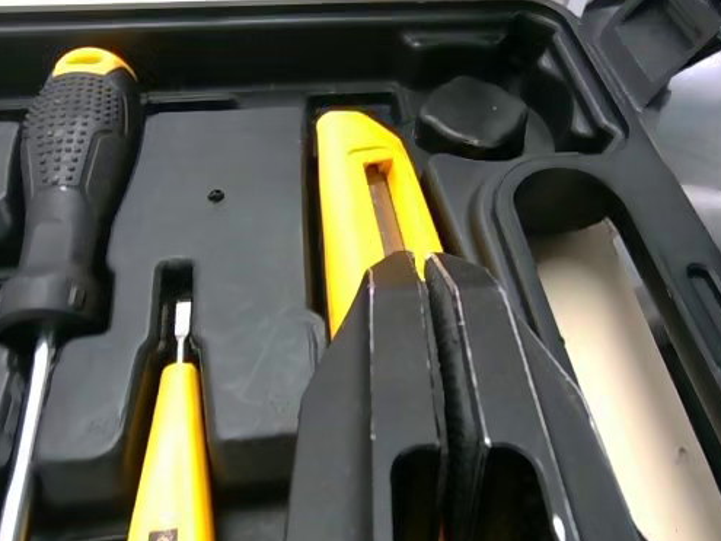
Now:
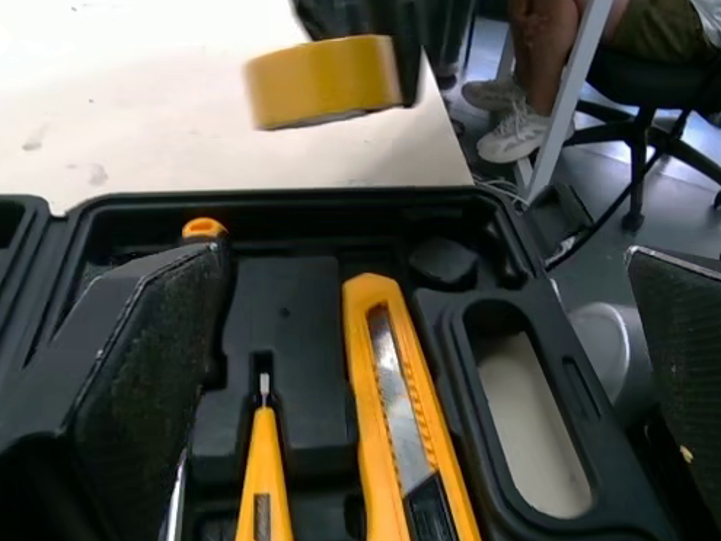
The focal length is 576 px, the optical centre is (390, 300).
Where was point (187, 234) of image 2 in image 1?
[60, 71]
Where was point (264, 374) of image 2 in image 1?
[182, 301]
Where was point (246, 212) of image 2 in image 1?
[161, 39]
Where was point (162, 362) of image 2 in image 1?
on the gripper
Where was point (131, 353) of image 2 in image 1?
on the gripper
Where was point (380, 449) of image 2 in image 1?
hidden
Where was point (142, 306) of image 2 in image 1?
on the gripper
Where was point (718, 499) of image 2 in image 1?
on the gripper
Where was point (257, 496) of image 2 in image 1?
[152, 536]
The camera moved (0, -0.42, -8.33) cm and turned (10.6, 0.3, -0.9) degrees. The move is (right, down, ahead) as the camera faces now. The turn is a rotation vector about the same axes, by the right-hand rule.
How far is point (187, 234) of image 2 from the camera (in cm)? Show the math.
Same point in image 1: (60, 71)
Lens distortion: small
With the camera's turn undone = (60, 71) rotated by (-10.6, -0.3, 0.9) degrees = (77, 182)
Disparity in x = 77 - 187 = -110 px
Pixels from centre = 77 - 390 = -313 px
Depth = (focal length × move right - pixels from centre × move ahead) / disparity = (576 × 0 - (-313) × (-8.33)) / (-110) = (0 - 2607.29) / (-110) = -2607.29 / (-110) = 23.7 cm
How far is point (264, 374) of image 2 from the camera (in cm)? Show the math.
Same point in image 1: (182, 301)
Lens distortion: small
With the camera's turn undone = (182, 301) rotated by (-10.6, -0.3, 0.9) degrees = (174, 406)
Disparity in x = 174 - 264 = -90 px
Pixels from centre = 174 - 390 = -216 px
Depth = (focal length × move right - pixels from centre × move ahead) / disparity = (576 × 0 - (-216) × (-8.33)) / (-90) = (0 - 1799.28) / (-90) = -1799.28 / (-90) = 20.0 cm
